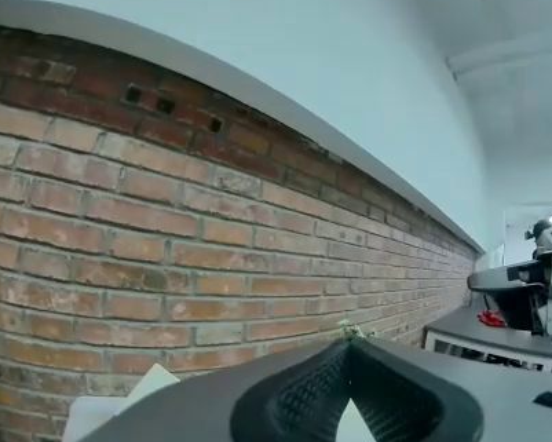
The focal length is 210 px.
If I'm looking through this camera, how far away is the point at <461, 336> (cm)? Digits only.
74.0
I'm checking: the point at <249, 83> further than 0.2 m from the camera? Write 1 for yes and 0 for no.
1
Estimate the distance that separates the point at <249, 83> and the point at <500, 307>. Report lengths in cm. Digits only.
59.3
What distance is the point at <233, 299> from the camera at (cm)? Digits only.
48.7
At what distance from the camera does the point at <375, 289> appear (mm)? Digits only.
736
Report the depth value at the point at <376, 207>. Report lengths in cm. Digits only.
75.8
